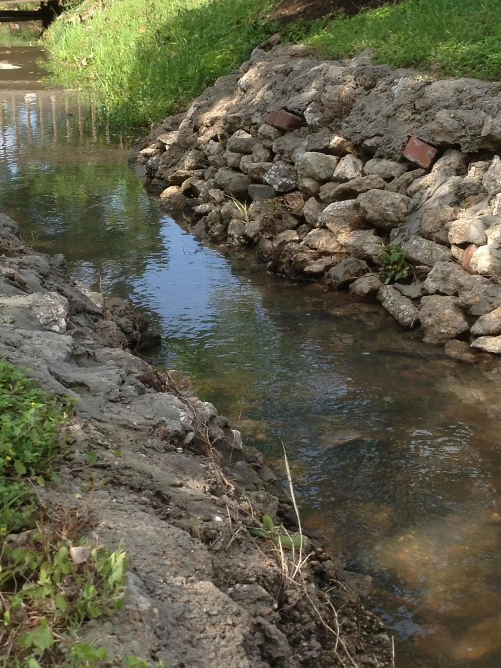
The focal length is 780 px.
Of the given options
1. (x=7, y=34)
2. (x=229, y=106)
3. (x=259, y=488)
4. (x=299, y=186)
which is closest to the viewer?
(x=259, y=488)

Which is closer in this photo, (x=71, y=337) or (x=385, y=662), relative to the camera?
(x=385, y=662)

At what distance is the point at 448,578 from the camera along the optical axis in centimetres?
379

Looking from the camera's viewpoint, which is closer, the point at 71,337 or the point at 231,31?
the point at 71,337

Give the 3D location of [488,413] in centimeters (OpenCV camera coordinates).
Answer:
(162, 54, 535)

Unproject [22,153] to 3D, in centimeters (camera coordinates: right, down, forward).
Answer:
(-367, -291, 1260)

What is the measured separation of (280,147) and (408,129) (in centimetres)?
179

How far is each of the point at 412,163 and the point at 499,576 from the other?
478 centimetres

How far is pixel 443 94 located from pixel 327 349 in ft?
9.96

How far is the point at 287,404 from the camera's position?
546 cm

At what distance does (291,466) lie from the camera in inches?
187

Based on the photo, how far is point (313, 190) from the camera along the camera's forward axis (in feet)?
27.6

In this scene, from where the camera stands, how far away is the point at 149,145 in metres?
12.4

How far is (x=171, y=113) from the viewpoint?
1320 centimetres

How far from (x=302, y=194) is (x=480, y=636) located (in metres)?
5.96

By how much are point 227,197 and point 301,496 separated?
579 cm

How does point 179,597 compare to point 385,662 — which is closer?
point 179,597

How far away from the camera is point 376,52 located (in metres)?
9.01

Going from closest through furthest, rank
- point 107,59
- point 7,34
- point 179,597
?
point 179,597 → point 107,59 → point 7,34

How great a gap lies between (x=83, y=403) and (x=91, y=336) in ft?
4.51

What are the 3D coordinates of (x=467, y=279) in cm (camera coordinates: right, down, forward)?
(180, -45, 650)

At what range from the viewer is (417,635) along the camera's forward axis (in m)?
3.44

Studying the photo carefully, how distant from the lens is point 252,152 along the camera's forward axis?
31.5ft
